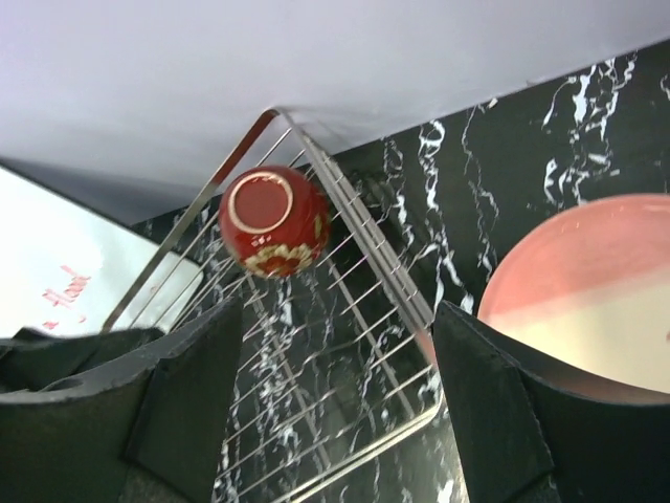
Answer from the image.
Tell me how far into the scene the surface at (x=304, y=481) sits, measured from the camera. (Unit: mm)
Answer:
442
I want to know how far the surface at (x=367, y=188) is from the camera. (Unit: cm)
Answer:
44.3
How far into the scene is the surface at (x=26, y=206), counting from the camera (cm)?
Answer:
48.4
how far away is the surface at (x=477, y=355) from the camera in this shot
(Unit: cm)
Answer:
9.9
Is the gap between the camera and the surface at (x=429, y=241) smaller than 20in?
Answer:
yes
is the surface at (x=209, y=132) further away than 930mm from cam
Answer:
no
